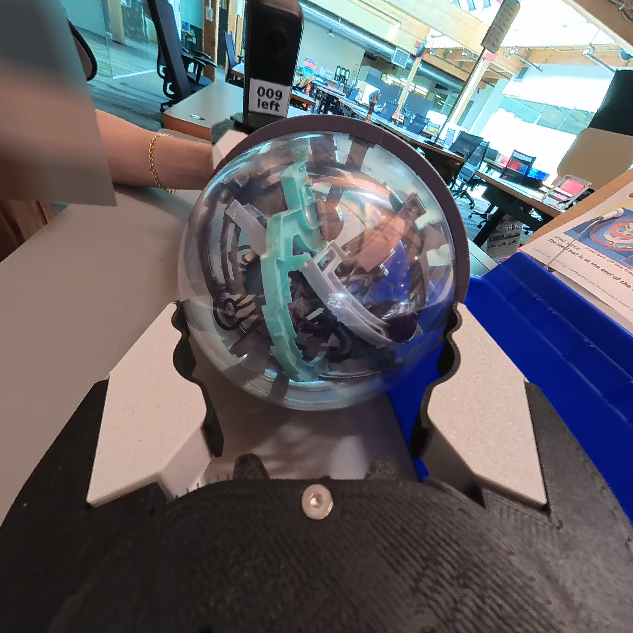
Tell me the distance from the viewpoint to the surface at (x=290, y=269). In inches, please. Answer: 4.4 inches
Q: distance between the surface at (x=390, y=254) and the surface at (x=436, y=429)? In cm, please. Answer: 7.8 centimetres
